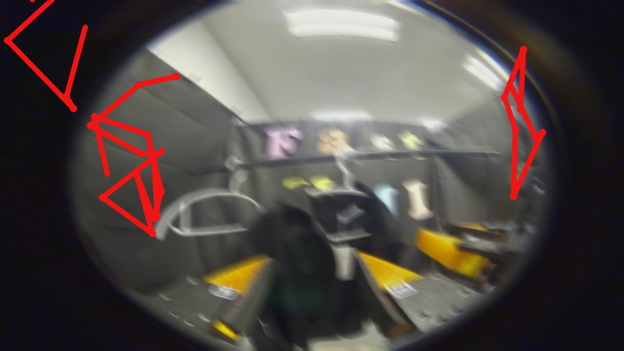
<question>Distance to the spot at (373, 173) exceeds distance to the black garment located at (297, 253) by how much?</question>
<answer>Approximately 0.848 m.</answer>
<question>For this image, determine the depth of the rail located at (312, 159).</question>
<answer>Approximately 0.352 m.</answer>
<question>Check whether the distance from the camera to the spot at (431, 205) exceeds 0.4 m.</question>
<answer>Yes.</answer>
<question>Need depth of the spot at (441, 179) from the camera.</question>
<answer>Approximately 0.970 m.</answer>
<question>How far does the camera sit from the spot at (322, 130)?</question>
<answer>Approximately 1.285 m.</answer>
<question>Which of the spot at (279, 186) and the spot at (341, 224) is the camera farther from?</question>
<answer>The spot at (279, 186).</answer>
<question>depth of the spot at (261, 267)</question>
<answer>Approximately 0.118 m.</answer>
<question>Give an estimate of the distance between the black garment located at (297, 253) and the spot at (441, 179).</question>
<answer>Approximately 1.367 m.</answer>
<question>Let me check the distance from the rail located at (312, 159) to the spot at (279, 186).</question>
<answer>Approximately 0.781 m.</answer>
